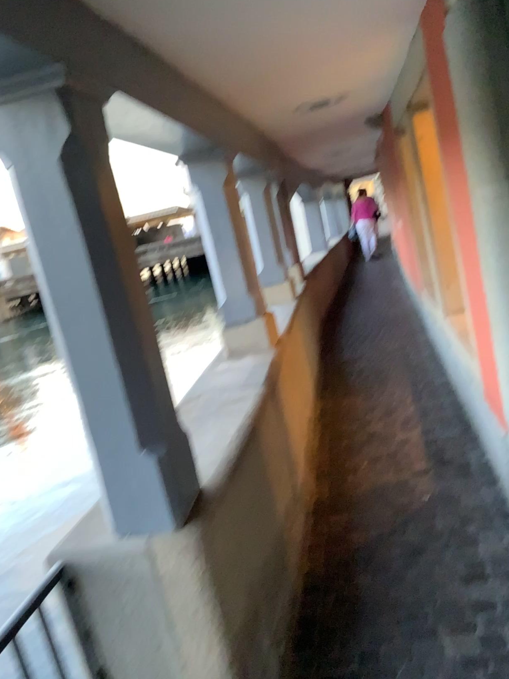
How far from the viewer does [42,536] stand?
1.79m

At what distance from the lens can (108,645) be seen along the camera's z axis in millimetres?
1813

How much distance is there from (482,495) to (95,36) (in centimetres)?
238

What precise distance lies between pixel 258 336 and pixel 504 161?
5.63 ft

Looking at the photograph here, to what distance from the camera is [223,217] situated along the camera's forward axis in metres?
3.73

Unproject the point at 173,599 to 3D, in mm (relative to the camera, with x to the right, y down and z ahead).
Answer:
(-214, 688, 1757)

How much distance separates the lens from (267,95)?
3.68 m

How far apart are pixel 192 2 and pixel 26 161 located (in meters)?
0.84

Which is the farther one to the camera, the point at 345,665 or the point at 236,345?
the point at 236,345

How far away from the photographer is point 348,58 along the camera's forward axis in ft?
11.5

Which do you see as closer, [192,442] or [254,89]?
[192,442]

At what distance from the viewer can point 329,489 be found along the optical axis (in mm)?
3357

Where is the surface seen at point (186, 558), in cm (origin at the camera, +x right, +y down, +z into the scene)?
(-18, 57, 172)

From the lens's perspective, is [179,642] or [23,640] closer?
[23,640]

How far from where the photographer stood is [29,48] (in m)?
1.37

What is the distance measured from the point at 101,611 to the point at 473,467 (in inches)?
80.8

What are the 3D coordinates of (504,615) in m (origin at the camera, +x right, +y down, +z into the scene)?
(0.81, 0.89, 2.14)

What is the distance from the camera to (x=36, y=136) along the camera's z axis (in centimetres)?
156

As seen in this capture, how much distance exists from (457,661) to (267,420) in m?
1.03

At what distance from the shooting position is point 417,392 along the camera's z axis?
444 centimetres

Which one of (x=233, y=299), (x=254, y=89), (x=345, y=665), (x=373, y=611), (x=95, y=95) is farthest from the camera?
(x=233, y=299)

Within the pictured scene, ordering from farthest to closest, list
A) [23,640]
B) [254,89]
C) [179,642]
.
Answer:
[254,89] > [179,642] > [23,640]

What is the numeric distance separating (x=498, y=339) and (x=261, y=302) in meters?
1.50
